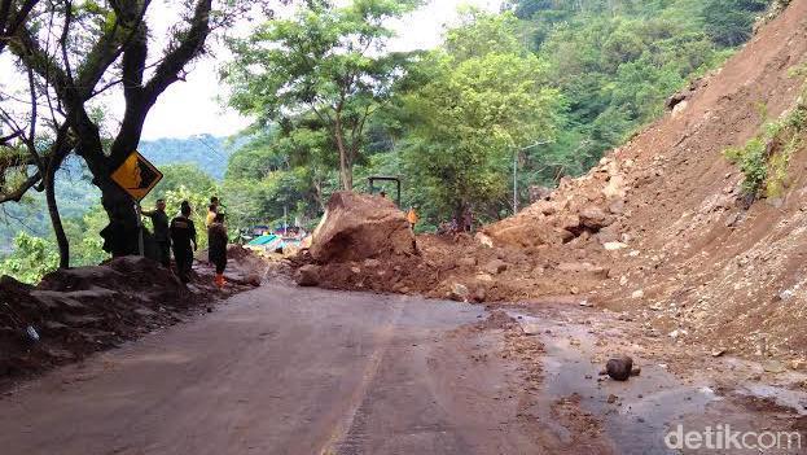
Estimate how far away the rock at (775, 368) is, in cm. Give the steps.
Edges: (761, 366), (785, 368)
True span ~ 24.2 cm
Span in the image = sqrt((785 - 761)**2 + (368 - 366)**2) = 24 px
Focal length ~ 700 px
Distance = focal length * true span / span in the image = 700 * 24.2 / 24 = 705.8 cm
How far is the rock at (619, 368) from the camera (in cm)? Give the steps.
Edges: (605, 368), (633, 368)
True span ~ 29.0 cm
Span in the image = 633 - 605 = 28 px
Distance = focal length * true span / span in the image = 700 * 29.0 / 28 = 725.0 cm
